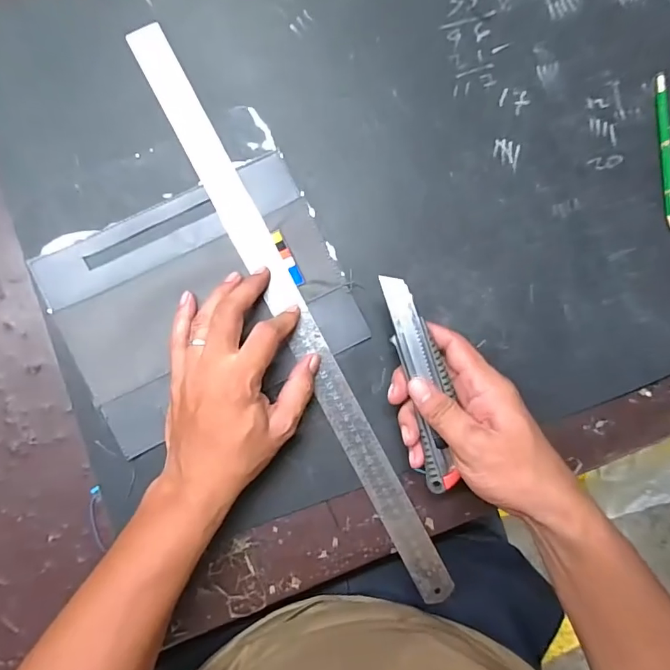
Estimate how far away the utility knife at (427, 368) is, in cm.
35.1
